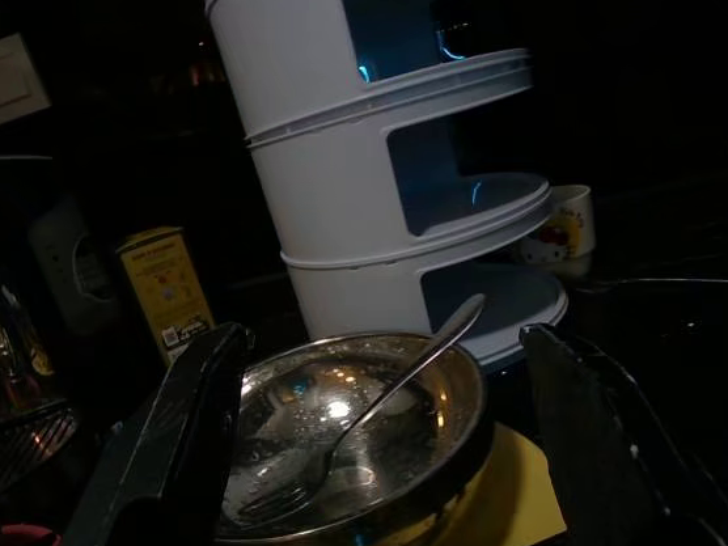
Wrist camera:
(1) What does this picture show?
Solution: A gripper's dark fingers frame a shiny metal bowl with a fork in it, with a tiered white organizer, a yellow box and a Hello Kitty cup behind it in a dark room.
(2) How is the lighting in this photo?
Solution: The photo is very dark, with much of the background lost in shadow.
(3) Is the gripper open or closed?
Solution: The gripper is open, with its two dark fingers spread wide apart.
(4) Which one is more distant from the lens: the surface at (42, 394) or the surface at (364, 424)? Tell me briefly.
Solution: The surface at (42, 394) is more distant.
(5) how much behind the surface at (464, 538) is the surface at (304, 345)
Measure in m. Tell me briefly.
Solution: Roughly 0.105 meters farther from the camera.
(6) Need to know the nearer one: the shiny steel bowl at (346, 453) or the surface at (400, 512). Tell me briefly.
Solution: Going with the surface at (400, 512).
